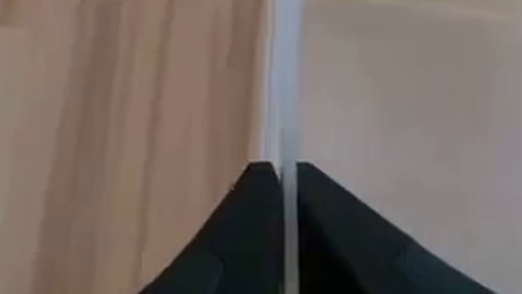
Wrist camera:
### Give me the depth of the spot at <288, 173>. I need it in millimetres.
102 millimetres or so.

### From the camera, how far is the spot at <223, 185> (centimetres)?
About 35.6 centimetres from the camera.

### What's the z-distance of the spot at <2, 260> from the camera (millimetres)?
About 311 millimetres.

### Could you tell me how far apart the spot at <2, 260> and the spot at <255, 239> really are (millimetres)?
Around 270 millimetres, point to point.

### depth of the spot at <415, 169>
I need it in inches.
The spot at <415, 169> sits about 8.7 inches away.

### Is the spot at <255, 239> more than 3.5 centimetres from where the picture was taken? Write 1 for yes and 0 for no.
1

